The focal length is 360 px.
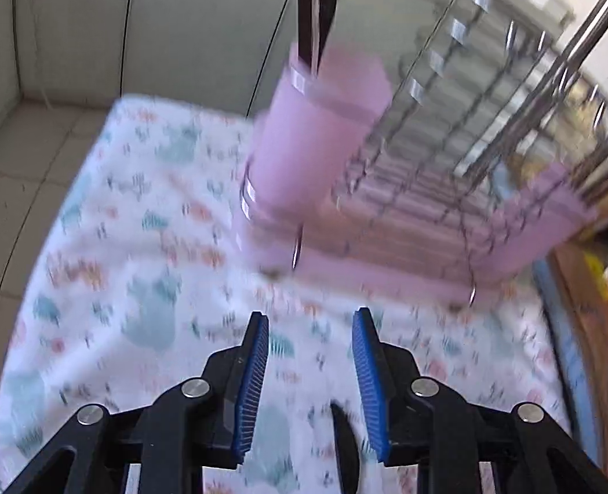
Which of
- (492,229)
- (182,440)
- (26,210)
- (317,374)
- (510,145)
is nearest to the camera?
(182,440)

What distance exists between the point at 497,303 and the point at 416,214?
14.5cm

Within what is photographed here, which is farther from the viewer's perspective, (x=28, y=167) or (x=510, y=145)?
(x=28, y=167)

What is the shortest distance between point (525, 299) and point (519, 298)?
0.011 m

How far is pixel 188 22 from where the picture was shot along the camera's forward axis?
73.0 cm

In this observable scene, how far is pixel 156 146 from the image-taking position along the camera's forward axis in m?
0.299

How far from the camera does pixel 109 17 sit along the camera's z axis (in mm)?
673

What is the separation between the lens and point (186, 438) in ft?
0.227

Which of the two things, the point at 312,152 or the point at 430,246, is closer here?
the point at 312,152

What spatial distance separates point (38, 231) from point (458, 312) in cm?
85.3

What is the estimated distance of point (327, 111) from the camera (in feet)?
0.540

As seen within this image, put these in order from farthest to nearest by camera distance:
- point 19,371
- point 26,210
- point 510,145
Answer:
point 26,210 > point 510,145 > point 19,371

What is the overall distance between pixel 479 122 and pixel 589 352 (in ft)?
3.009

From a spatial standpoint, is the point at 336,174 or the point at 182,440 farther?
the point at 336,174

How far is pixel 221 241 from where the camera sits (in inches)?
10.98

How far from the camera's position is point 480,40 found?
0.795 meters

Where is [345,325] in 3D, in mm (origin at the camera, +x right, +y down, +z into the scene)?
(33, 62, 277)

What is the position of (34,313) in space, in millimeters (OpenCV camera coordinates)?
(-182, 47, 188)

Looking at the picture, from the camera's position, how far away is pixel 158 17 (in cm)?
70.4

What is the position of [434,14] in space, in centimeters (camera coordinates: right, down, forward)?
(33.9, -59.9, 73.8)

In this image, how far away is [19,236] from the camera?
25.29 inches

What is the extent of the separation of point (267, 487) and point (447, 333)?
21.2 cm

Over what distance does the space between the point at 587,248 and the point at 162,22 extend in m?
1.052
